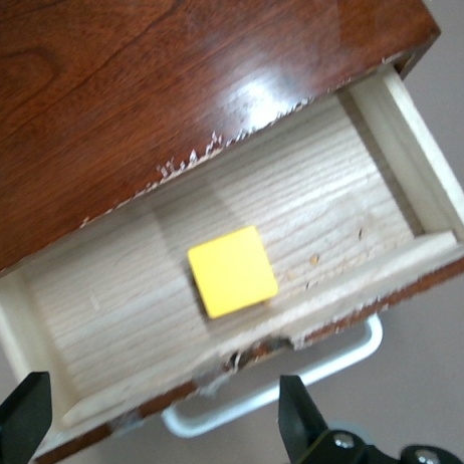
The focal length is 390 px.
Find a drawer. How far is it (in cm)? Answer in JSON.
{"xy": [360, 210], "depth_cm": 30.4}
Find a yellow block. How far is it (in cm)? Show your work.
Position in the image: (230, 265)
Endpoints: (197, 285), (267, 259)
Apparent size = sqrt((267 - 197)^2 + (285 - 259)^2) = 75 px
True size ≈ 5.1 cm
Distance = focal length * true size / apparent size = 390 * 5.1 / 75 = 26.5 cm
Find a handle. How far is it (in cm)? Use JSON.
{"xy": [184, 426], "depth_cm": 27.7}
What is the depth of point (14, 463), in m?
0.119
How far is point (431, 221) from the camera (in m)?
0.282
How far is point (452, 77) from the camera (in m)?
0.413
